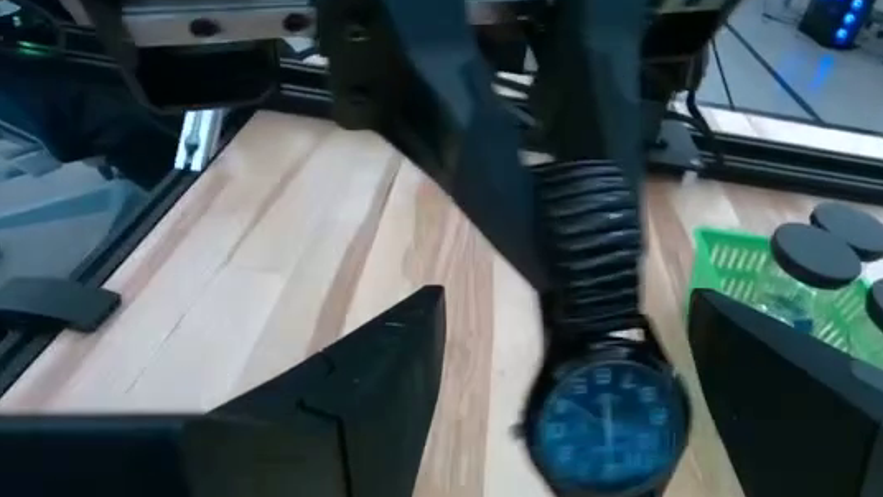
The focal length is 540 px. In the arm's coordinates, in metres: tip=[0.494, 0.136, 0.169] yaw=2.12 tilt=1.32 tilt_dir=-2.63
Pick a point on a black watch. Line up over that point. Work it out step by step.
Black watch: pixel (607, 410)
Going straight down, the gripper lands at: (569, 307)
Offset right in the image ≈ 0.010 m
Offset up in the image ≈ -0.013 m
Image right, in the arm's axes = (cos(yaw), sin(yaw)) = (cos(2.12), sin(2.12)) = (-0.522, 0.853)
Image up, in the arm's axes = (-sin(yaw), cos(yaw)) = (-0.853, -0.522)
Move = offset right × image right + offset up × image up = 0.010 × (-0.522, 0.853) + (-0.013) × (-0.853, -0.522) = (0.006, 0.015) m
Target = tip + move = (0.494, 0.136) + (0.006, 0.015) = (0.500, 0.151) m
Length of the move = √(0.006² + 0.015²) = 0.016 m
Lined up before moving (within 0.02 m)? 0.016 < 0.02, so yes
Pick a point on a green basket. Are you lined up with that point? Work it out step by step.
Green basket: pixel (732, 250)
Going straight down, the gripper lands at: (569, 307)
Offset right in the image ≈ 0.161 m
Offset up in the image ≈ 0.212 m
Image right, in the arm's axes = (cos(yaw), sin(yaw)) = (cos(2.12), sin(2.12)) = (-0.522, 0.853)
Image up, in the arm's axes = (-sin(yaw), cos(yaw)) = (-0.853, -0.522)
Move = offset right × image right + offset up × image up = 0.161 × (-0.522, 0.853) + 0.212 × (-0.853, -0.522) = (-0.265, 0.027) m
Target = tip + move = (0.494, 0.136) + (-0.265, 0.027) = (0.229, 0.163) m
Length of the move = √((-0.265)² + 0.027²) = 0.266 m
Lined up (within 0.02 m)? 0.266 ≥ 0.02, so no
